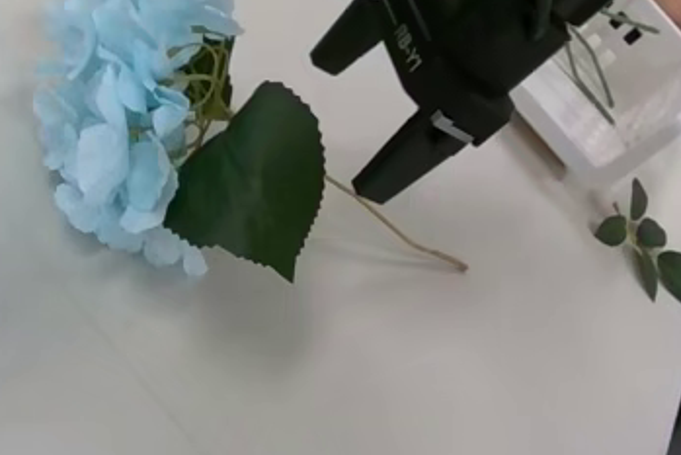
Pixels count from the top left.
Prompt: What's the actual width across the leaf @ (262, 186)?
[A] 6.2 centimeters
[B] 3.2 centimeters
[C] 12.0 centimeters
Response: A

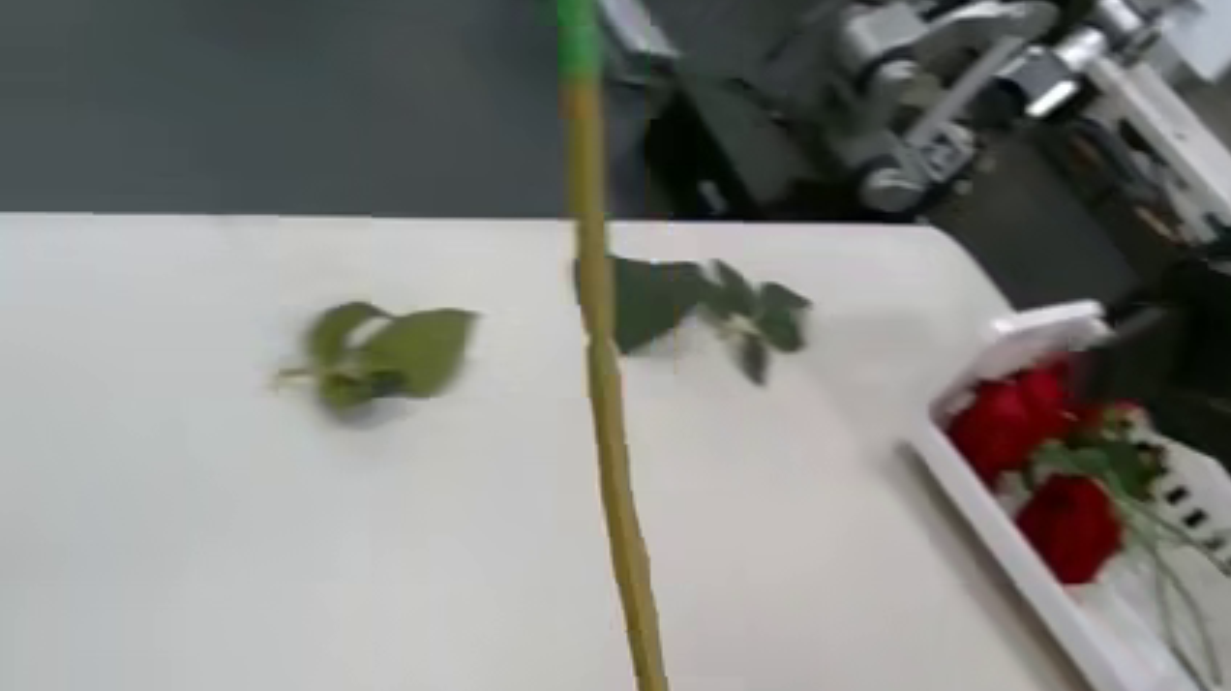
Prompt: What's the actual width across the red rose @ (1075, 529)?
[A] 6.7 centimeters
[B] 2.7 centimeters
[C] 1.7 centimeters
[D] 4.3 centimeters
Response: A

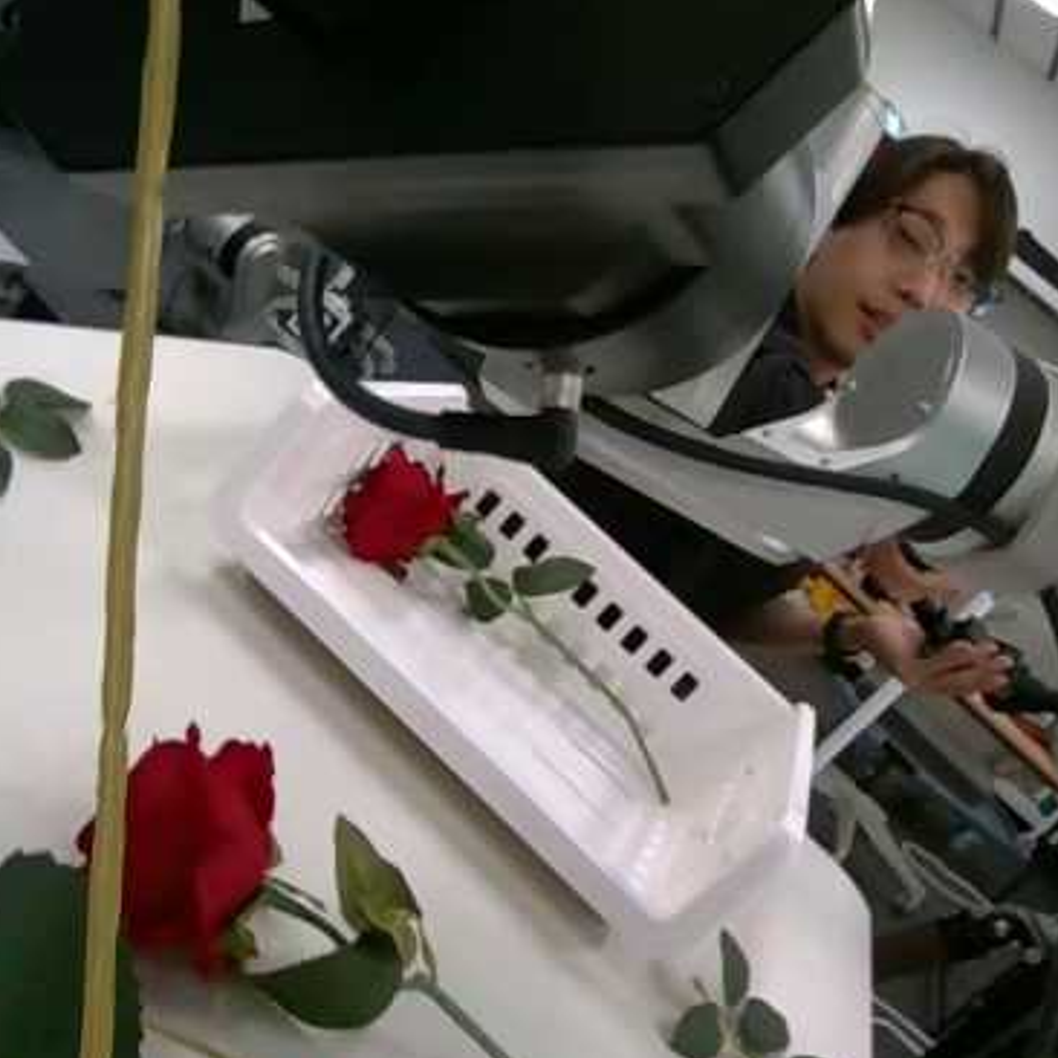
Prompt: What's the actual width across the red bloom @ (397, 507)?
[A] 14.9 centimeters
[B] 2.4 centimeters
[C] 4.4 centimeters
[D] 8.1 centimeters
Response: D

